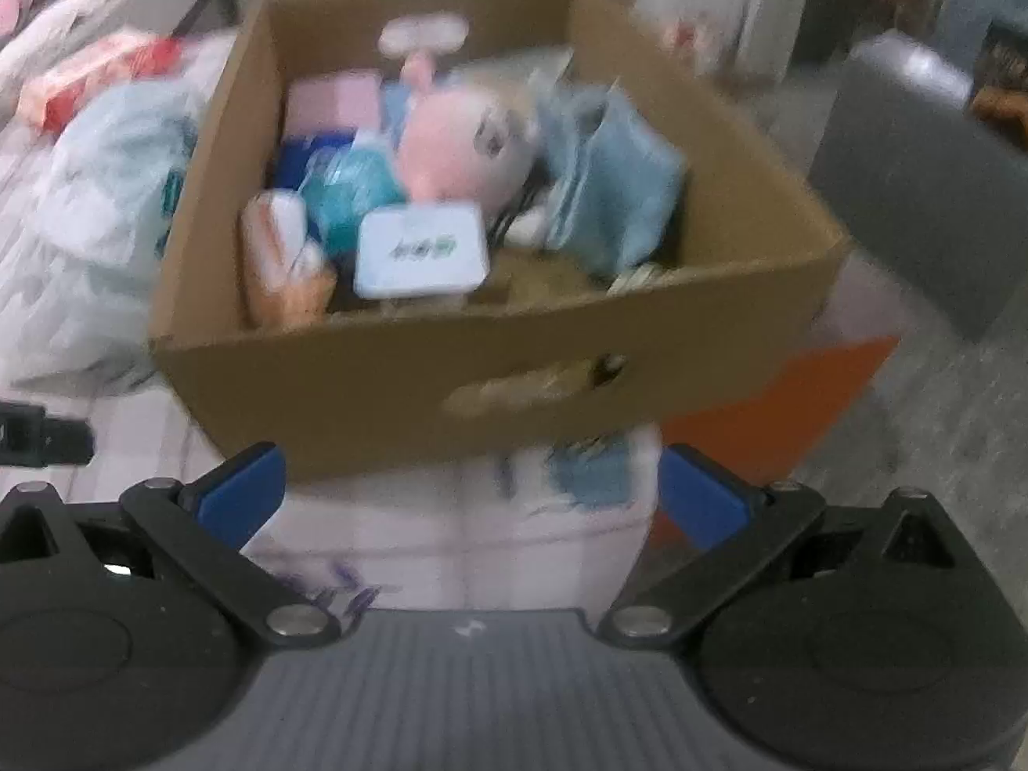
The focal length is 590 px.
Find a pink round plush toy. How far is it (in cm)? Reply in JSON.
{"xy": [467, 146], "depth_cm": 35.4}
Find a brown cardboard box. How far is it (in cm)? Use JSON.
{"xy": [350, 394], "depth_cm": 23.4}
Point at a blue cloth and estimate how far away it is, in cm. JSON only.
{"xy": [615, 171], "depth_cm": 36.7}
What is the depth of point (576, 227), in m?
0.339
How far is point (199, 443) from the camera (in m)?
0.267
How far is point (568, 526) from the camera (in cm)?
27.9
